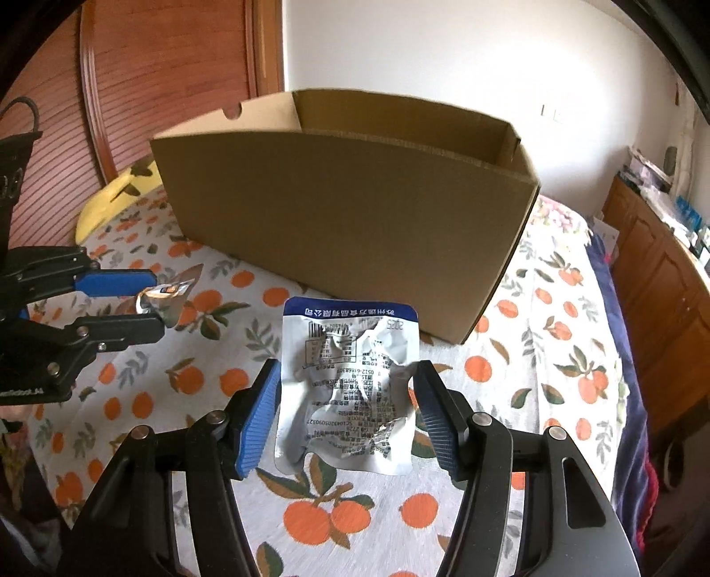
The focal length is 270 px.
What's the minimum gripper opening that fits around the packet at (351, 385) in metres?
0.05 meters
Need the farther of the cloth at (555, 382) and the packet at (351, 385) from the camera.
I'd go with the cloth.
